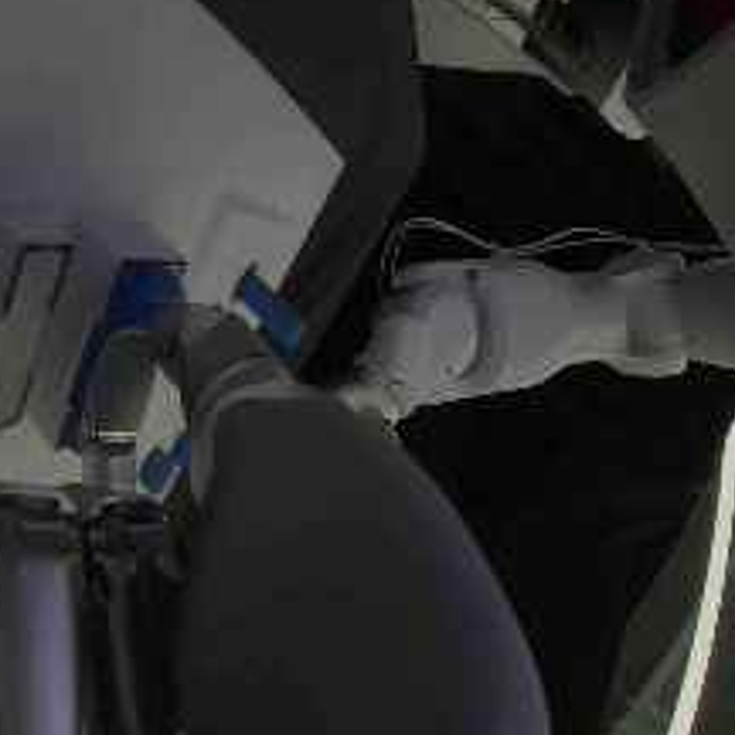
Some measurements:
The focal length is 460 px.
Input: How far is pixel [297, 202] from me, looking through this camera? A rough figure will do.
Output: 0.30 m.
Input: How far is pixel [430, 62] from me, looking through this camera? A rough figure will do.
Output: 1.31 m.
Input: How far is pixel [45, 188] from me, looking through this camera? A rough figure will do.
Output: 0.10 m.
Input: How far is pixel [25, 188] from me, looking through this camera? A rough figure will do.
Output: 0.09 m.
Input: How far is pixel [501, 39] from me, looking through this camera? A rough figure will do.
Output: 1.34 m.
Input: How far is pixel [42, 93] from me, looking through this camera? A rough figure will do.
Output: 0.08 m.
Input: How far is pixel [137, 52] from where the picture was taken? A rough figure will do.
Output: 0.11 m.
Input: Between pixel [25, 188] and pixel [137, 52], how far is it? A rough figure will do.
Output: 0.05 m.
